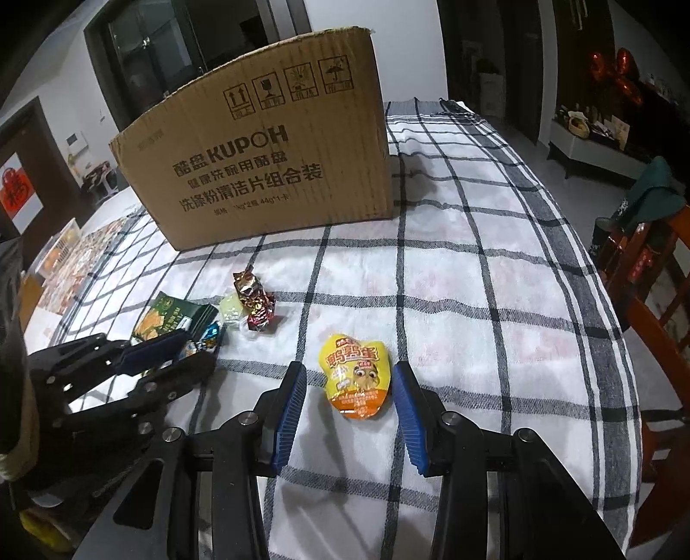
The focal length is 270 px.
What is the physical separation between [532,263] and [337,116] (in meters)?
0.17

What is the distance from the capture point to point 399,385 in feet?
0.35

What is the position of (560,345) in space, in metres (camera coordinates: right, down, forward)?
(0.124, 0.028, 0.118)

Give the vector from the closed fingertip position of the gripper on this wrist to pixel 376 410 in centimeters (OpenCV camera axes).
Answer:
(1.1, 1.5, -1.8)

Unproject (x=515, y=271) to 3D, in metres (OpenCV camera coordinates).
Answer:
(0.113, -0.018, 0.156)

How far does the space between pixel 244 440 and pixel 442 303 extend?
0.13 meters

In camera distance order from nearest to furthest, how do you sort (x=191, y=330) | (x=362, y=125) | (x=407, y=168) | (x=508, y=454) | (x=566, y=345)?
(x=508, y=454), (x=566, y=345), (x=362, y=125), (x=191, y=330), (x=407, y=168)

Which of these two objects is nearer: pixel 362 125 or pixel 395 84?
pixel 362 125

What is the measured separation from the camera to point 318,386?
13.7cm

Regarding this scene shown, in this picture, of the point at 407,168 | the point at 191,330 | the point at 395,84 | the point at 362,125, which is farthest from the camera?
the point at 395,84

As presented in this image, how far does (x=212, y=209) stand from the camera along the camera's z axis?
0.20m

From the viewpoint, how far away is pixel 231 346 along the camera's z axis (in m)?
0.16

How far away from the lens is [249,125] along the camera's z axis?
0.14 metres

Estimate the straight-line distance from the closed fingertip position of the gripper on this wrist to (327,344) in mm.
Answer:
19

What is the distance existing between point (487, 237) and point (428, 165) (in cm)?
12.8

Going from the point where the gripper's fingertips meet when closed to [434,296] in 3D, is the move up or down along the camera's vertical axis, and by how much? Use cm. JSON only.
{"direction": "up", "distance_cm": 3.7}

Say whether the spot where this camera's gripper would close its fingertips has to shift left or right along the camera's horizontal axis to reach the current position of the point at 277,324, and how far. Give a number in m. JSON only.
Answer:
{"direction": "left", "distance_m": 0.047}

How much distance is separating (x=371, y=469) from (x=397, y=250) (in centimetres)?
14.2

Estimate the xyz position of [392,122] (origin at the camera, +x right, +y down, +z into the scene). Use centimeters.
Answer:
(7.4, -30.1, 38.3)

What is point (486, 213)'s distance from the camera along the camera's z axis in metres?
0.20

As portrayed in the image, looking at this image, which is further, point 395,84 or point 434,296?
point 395,84

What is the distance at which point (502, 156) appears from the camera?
0.25 m

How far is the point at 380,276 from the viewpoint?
0.574ft

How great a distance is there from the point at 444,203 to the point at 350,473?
21.2cm

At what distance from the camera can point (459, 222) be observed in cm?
19.4

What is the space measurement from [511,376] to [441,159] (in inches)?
9.76
